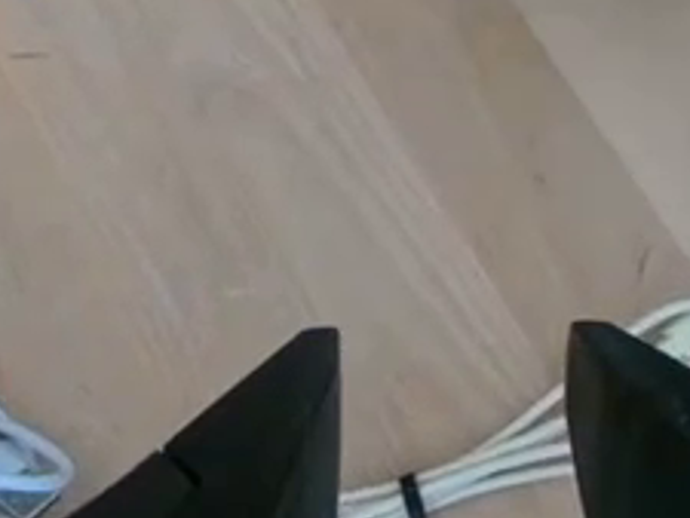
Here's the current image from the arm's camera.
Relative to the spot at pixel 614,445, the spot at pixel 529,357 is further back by 17.7 centimetres.
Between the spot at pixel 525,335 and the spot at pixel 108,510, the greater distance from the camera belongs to the spot at pixel 525,335.
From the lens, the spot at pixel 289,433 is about 7.7 centimetres away.
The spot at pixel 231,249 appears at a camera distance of 28.5 centimetres.
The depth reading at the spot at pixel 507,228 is 27.2 centimetres.
